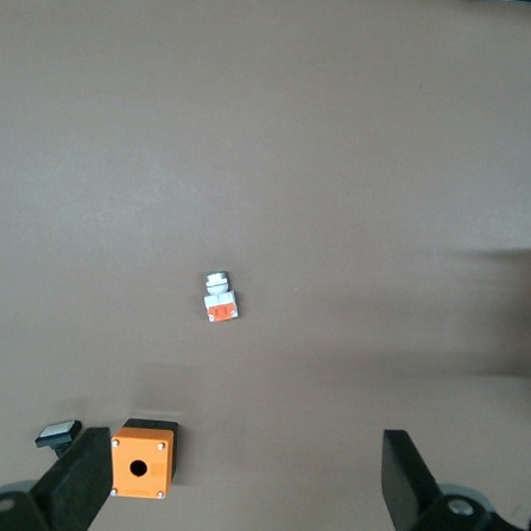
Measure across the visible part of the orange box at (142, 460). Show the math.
Actual size: about 9.7 cm
Edges: (141, 496), (145, 419)
Size in pixels = sqrt((145 - 141)^2 + (496 - 419)^2) = 77 px
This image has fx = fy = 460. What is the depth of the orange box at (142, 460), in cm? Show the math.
Depth = focal length * actual size / size in pixels = 460 * 9.7 / 77 = 57.9 cm
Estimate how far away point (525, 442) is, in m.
0.640
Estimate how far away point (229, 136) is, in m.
0.603
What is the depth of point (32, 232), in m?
0.611
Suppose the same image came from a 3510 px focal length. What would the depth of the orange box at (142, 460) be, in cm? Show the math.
Depth = focal length * actual size / size in pixels = 3510 * 9.7 / 77 = 442.2 cm
